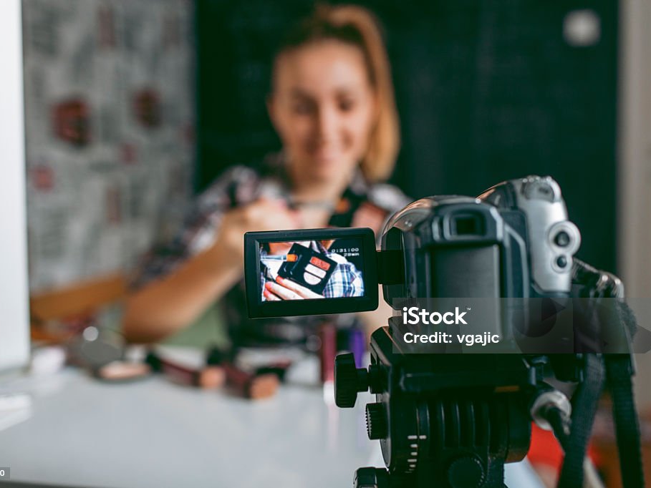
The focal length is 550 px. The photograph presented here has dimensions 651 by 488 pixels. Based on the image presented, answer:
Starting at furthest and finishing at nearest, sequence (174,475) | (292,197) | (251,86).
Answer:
(251,86) > (292,197) > (174,475)

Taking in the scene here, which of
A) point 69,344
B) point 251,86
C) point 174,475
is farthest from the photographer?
point 251,86

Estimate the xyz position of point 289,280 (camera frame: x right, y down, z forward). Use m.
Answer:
(-0.03, 0.03, 0.44)

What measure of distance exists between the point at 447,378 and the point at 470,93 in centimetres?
216

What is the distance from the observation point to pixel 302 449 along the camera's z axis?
0.68 m

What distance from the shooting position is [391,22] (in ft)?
7.86

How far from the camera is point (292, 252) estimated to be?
0.44 metres

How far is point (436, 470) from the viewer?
436 millimetres

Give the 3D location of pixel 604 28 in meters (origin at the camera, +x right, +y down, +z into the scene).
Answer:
(1.12, -0.87, 2.23)

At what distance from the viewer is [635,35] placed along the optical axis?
2149mm

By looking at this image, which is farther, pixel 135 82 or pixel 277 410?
pixel 135 82

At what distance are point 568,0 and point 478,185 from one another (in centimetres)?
82

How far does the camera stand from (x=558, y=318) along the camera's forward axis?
43 cm

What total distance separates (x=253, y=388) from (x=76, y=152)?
4.14ft

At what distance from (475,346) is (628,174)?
2112 mm

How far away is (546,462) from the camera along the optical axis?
983 mm

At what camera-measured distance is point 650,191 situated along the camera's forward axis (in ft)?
7.07

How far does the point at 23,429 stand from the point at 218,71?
2151mm

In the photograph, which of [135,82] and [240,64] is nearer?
[135,82]

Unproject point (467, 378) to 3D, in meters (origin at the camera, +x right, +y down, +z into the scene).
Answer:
(0.11, 0.10, 0.41)

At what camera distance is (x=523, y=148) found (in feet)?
7.68

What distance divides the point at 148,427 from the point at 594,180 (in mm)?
2093

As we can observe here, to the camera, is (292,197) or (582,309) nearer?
(582,309)
